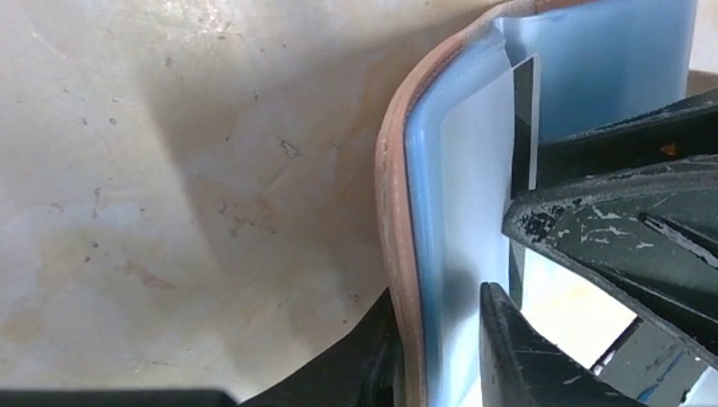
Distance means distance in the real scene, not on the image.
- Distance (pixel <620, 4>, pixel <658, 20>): 1.6 cm
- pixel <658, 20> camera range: 16.9 cm
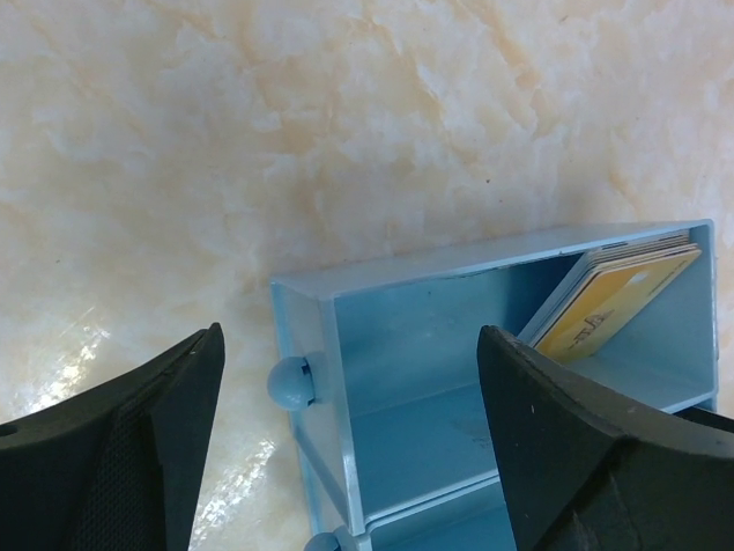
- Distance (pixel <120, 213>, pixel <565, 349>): 20.2 cm
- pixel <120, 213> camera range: 18.4 cm
